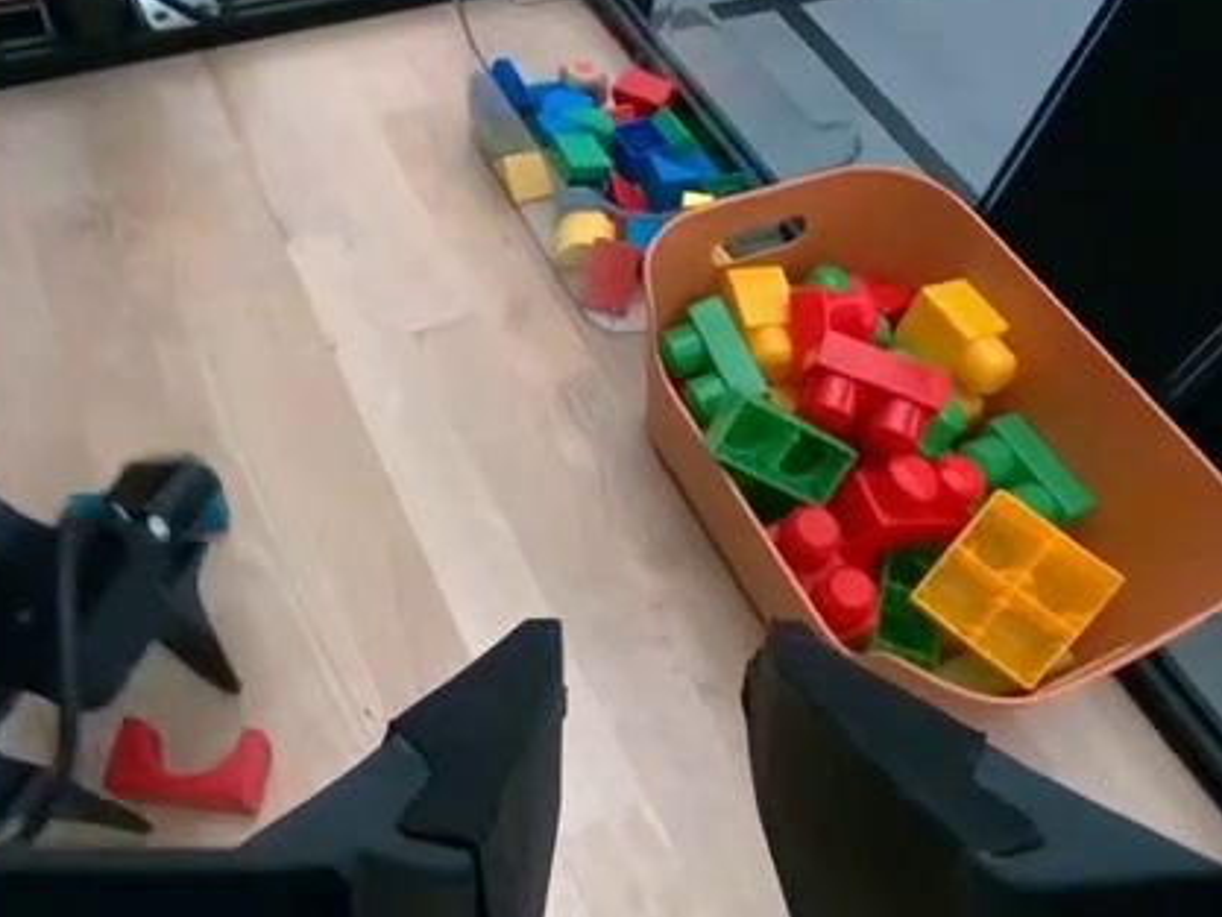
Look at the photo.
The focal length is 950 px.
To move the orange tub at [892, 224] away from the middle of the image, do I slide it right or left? right
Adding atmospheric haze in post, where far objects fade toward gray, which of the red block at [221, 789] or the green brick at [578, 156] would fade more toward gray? the green brick
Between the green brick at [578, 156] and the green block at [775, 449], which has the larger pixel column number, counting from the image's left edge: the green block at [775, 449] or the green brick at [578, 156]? the green block
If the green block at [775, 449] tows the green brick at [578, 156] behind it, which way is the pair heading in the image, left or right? right
